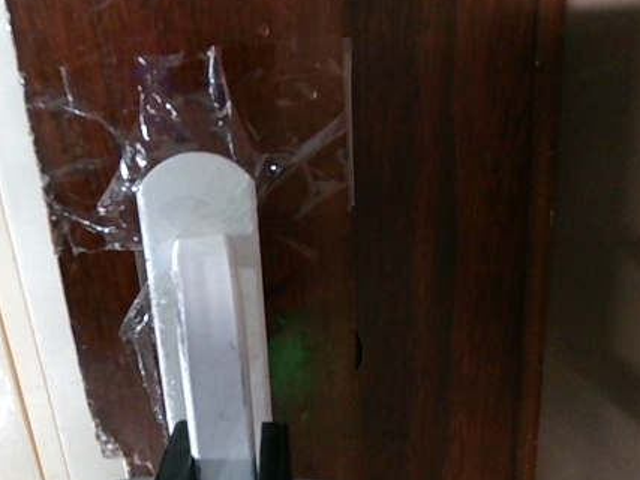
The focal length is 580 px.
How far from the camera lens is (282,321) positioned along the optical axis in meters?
0.16

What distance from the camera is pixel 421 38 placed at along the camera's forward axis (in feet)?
0.77

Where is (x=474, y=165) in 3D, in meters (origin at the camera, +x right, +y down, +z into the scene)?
(0.066, -0.032, 0.256)

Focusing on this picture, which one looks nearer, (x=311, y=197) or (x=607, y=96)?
(x=311, y=197)

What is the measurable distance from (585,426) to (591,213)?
10.1 cm

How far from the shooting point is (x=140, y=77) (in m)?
0.14

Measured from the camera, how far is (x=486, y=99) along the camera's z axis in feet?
0.81

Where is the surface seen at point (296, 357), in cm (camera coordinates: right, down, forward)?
(-0.7, 3.4, 16.8)

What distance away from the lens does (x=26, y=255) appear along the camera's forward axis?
0.765 feet

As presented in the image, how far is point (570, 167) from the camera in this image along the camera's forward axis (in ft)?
0.85

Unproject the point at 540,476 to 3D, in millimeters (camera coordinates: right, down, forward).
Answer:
(118, 127, 324)

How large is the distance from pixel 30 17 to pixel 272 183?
0.227 ft

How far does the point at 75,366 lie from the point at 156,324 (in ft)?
0.42

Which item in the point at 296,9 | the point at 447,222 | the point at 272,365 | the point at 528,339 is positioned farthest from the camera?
the point at 528,339

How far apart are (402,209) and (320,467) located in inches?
4.58

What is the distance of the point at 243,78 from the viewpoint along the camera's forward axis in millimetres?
141

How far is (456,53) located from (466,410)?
0.17 m

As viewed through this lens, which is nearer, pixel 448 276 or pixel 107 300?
pixel 107 300

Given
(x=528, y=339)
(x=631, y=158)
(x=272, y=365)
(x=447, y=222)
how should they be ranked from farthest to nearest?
(x=528, y=339) → (x=447, y=222) → (x=631, y=158) → (x=272, y=365)

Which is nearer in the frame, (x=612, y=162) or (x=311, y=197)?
(x=311, y=197)

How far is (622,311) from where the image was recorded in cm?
24.2

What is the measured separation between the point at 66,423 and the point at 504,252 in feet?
0.71

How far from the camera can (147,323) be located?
0.511 feet
